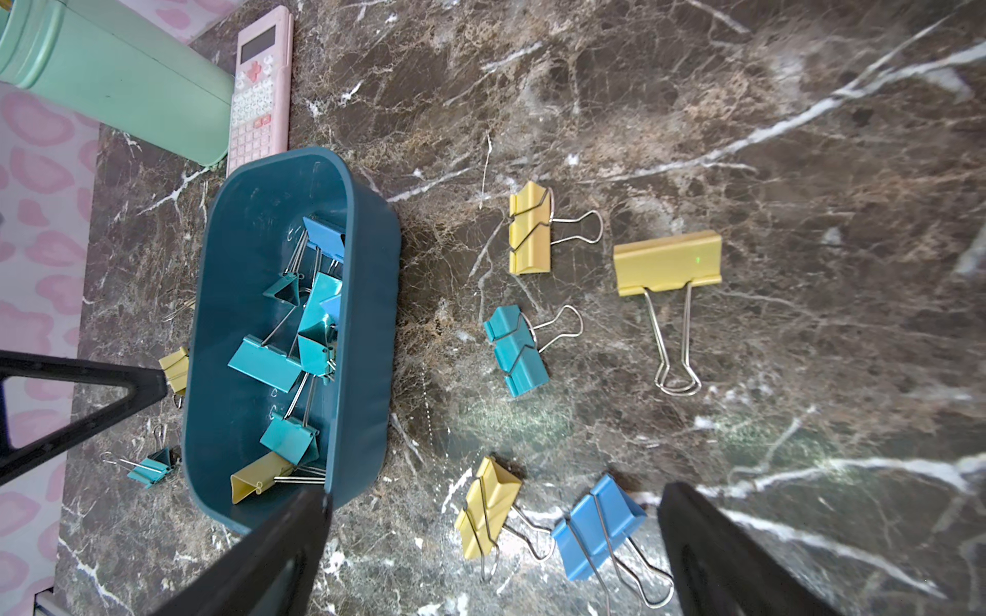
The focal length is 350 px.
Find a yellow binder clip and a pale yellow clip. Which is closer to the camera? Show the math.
Yellow binder clip: pixel (665, 264), depth ≈ 18.5 cm
Pale yellow clip: pixel (254, 478), depth ≈ 25.4 cm
Depths: 18.5 < 25.4
Closer to the camera: yellow binder clip
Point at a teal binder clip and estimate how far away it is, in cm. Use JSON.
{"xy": [289, 437], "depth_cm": 28.8}
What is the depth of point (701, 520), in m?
0.08
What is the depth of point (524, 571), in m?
0.22
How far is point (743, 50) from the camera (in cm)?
19.1
